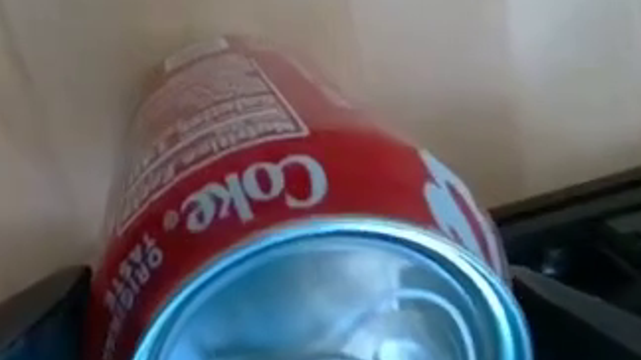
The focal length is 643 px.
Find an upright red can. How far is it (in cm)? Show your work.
Pixel: (309, 349)
Opposite edges: (92, 289), (509, 289)
Size in pixels = 509 − 92 = 417 px
Actual size ≈ 5.6 cm
Depth = focal length × actual size ÷ size in pixels = 643 × 5.6 ÷ 417 = 8.6 cm
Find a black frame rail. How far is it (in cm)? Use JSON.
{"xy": [622, 192], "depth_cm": 19.8}
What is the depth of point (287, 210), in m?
0.08
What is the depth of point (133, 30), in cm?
17.7
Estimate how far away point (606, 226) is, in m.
0.19
